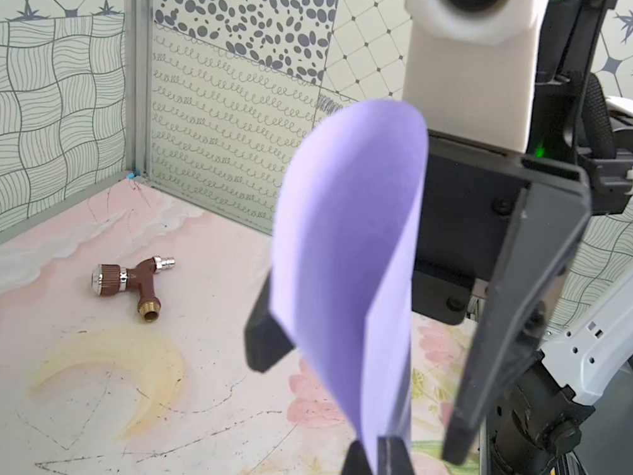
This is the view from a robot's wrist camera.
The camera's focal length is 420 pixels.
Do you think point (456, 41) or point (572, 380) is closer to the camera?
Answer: Point (456, 41), it seems.
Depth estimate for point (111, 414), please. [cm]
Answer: The camera is 49.7 cm from point (111, 414).
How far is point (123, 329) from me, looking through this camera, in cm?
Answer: It's about 58.6 cm away.
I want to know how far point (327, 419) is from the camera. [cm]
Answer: I'd estimate 53.3 cm.
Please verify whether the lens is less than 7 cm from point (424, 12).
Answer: No.
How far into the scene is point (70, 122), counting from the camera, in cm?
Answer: Approximately 74.5 cm.
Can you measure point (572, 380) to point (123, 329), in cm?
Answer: 54.2 cm
